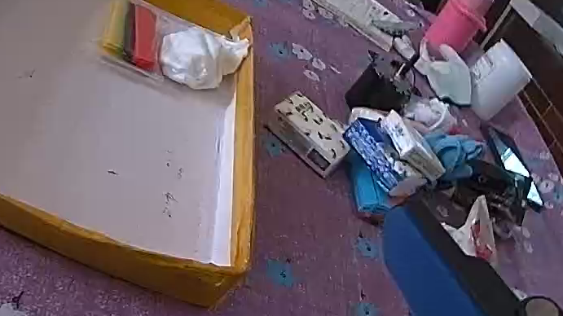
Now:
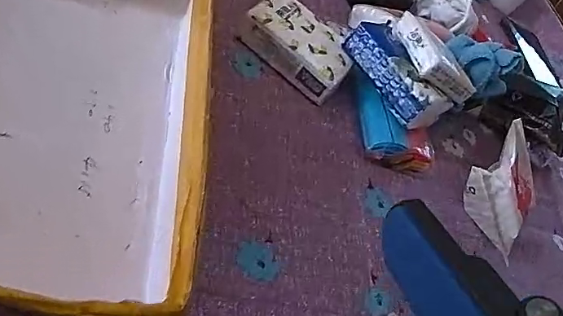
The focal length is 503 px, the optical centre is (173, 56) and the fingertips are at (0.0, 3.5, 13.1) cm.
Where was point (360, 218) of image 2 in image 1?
[352, 256]
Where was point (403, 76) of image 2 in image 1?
[387, 156]
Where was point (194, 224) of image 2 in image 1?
[247, 231]
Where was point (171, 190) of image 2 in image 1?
[226, 217]
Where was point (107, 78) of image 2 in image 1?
[177, 144]
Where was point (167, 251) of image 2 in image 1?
[227, 248]
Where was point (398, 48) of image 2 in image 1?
[384, 137]
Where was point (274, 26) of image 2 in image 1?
[293, 118]
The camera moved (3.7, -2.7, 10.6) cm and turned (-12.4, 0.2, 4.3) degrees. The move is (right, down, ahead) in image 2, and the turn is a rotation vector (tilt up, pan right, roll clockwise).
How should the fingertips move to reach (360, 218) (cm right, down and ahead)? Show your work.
In image 1: (352, 256)
Lens distortion: too large to triangulate
Depth by eye ≈ 25.1 cm
Right of the camera ≈ 10.2 cm
Down from the camera ≈ 8.8 cm
Offset = (right, down, depth) - fingertips = (10.2, 8.8, 25.1) - (0.0, 3.5, 13.1) = (10.2, 5.3, 12.0) cm
Is that point where the fingertips would close? no
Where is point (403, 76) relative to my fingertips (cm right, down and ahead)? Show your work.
In image 1: (387, 156)
Lens distortion: too large to triangulate
Depth by eye ≈ 28.2 cm
Right of the camera ≈ 14.0 cm
Down from the camera ≈ 1.2 cm
Offset = (right, down, depth) - fingertips = (14.0, 1.2, 28.2) - (0.0, 3.5, 13.1) = (14.0, -2.3, 15.1) cm
Is that point where the fingertips would close? no
